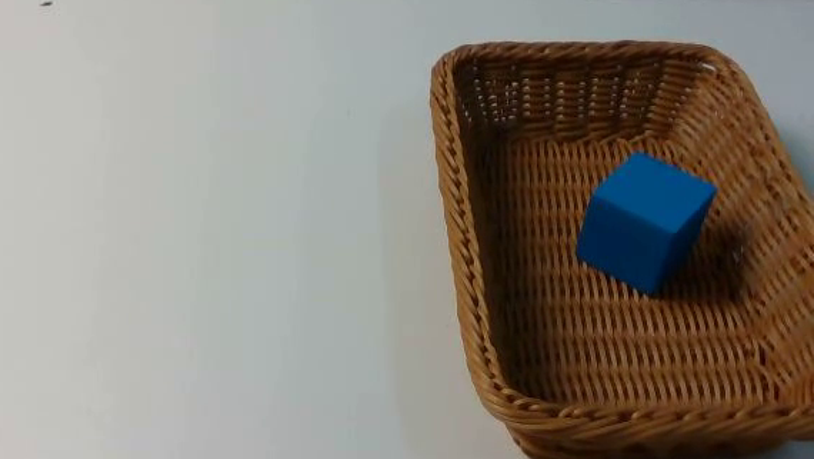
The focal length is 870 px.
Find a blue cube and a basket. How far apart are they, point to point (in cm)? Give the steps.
Blue cube: pixel (647, 210), depth ≈ 48.1 cm
Basket: pixel (596, 371), depth ≈ 47.8 cm
Gap across the image ≈ 9.2 cm
Depth gap = 48.1 − 47.8 = 0.3 cm
Distance = √(gap across the image² + depth gap²) = √(9.2² + 0.3²) = 9.2 cm
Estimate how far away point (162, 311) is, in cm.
51.6
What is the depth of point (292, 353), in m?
0.50
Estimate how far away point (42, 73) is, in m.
0.67
